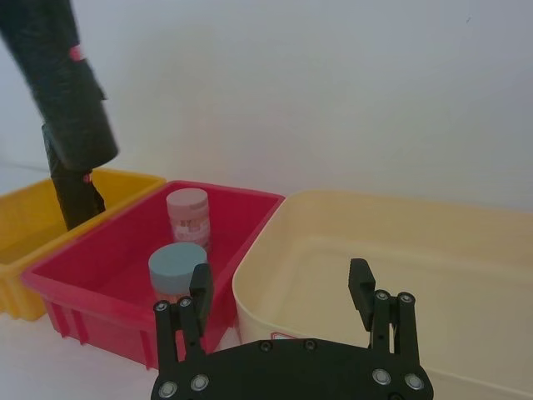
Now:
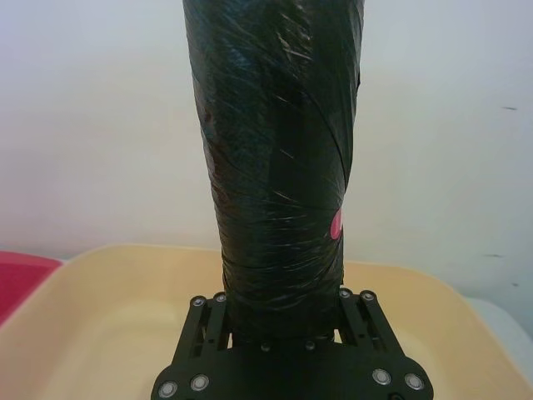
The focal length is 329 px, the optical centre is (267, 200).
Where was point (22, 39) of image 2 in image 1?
[263, 52]
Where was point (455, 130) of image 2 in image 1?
out of view
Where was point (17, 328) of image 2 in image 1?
[273, 225]
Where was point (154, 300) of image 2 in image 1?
[338, 235]
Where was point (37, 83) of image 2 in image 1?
[266, 81]
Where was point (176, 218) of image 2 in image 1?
[350, 181]
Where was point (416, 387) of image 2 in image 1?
on the gripper
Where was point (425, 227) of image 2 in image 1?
out of view
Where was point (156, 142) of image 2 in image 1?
[343, 120]
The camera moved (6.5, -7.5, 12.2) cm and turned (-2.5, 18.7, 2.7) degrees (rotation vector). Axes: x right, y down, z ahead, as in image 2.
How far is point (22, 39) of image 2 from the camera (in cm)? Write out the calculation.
Same point in image 1: (263, 52)
Lens distortion: small
Without the rotation = (263, 52) rotated by (2.5, -18.7, -2.7) degrees = (142, 27)
Disparity in x = 142 - 22 = 120 px
Pixels from centre = 142 - 267 = -125 px
Depth = (focal length * move right - pixels from centre * move ahead) / disparity = (329 * 6.5 - (-125) * 12.2) / 120 = (2138.5 - (-1525)) / 120 = 3663.5 / 120 = 30.5 cm
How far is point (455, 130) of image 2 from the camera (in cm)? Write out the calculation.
Same point in image 1: out of view, so can't triangulate
Estimated depth: about 31.7 cm
